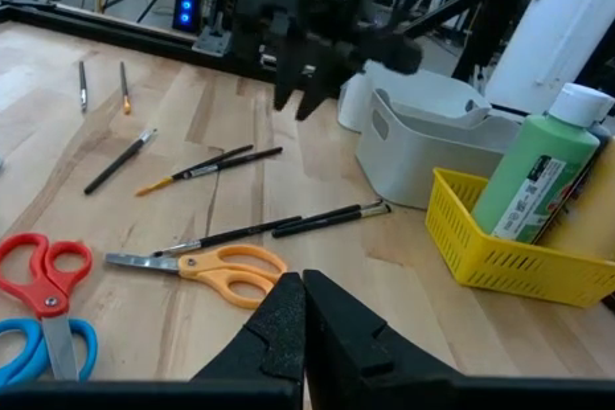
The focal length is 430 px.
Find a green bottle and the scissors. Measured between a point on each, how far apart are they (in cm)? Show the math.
Green bottle: pixel (553, 148), depth ≈ 29.5 cm
Scissors: pixel (204, 267), depth ≈ 29.0 cm
Offset in the image plane ≈ 25.5 cm
Depth offset = 29.5 - 29.0 = 0.5 cm
Total distance = √(offset in the image plane² + depth offset²) = √(25.5² + 0.5²) = 25.5 cm
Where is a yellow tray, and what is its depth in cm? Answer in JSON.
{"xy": [527, 270], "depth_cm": 33.2}
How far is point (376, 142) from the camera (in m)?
0.471
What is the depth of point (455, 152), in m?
0.406
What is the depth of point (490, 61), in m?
0.689
